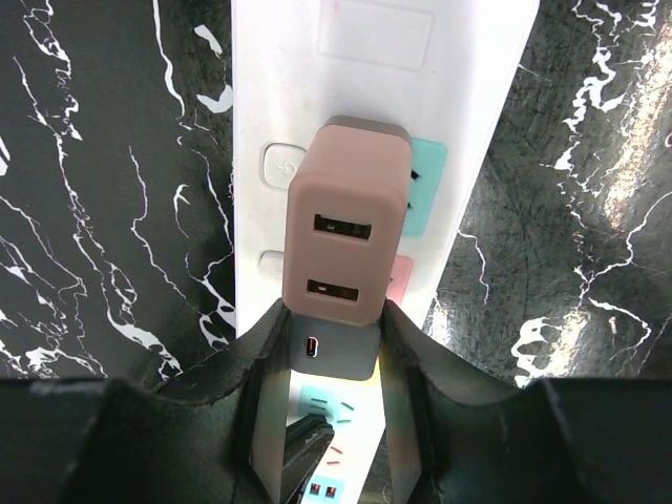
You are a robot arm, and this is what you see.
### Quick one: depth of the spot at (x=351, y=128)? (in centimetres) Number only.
11.5

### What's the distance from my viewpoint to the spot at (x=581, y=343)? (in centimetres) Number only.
19.9

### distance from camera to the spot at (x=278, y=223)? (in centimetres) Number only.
14.7

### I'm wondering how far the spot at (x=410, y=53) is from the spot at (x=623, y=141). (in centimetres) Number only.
8.8

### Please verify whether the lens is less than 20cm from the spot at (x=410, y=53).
yes

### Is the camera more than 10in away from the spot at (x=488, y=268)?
no

